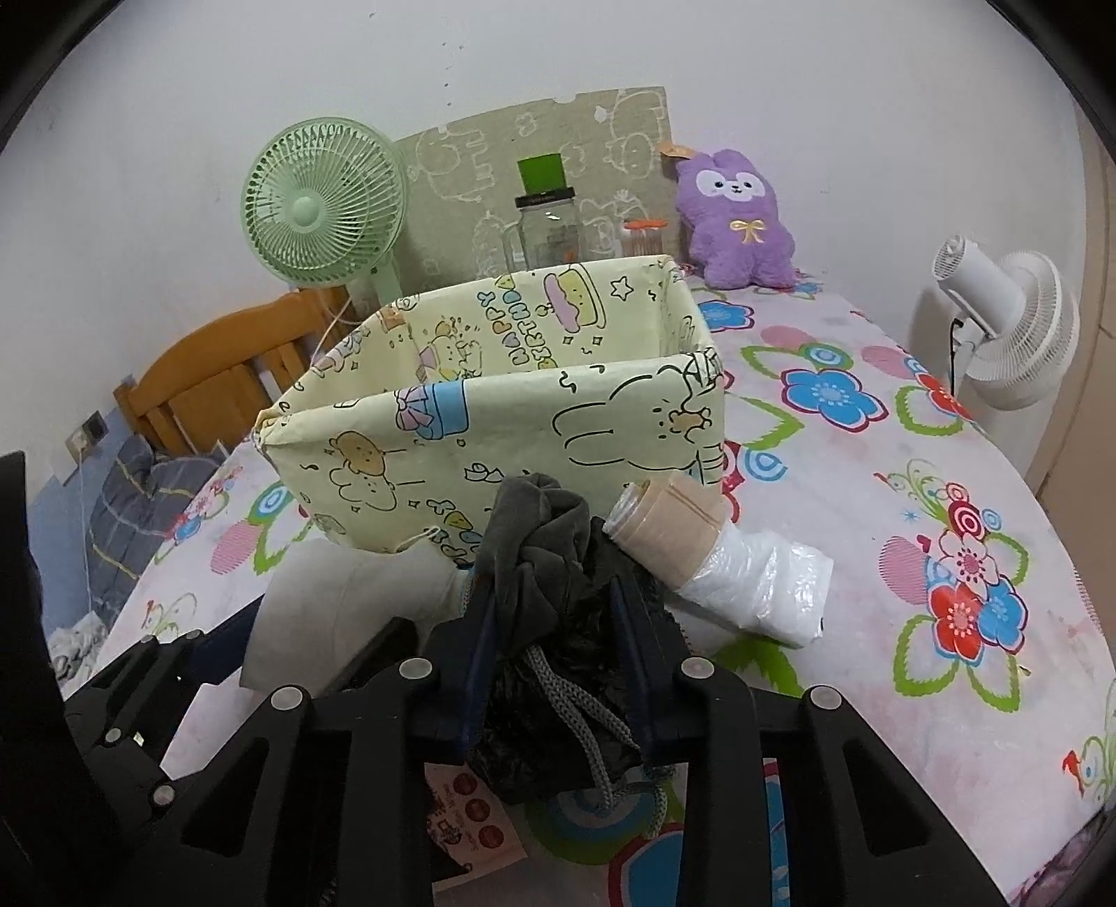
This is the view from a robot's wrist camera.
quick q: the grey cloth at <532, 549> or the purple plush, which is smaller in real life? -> grey cloth
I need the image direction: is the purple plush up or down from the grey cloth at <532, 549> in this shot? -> up
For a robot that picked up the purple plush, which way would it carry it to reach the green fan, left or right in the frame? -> left
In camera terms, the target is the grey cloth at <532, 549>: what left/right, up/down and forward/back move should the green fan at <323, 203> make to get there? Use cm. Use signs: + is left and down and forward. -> -23.9, 31.1, -22.1
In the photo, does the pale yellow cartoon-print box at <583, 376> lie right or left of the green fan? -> right
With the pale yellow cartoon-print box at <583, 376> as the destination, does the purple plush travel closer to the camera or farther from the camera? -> closer
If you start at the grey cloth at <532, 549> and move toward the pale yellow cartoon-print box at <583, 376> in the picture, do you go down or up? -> up
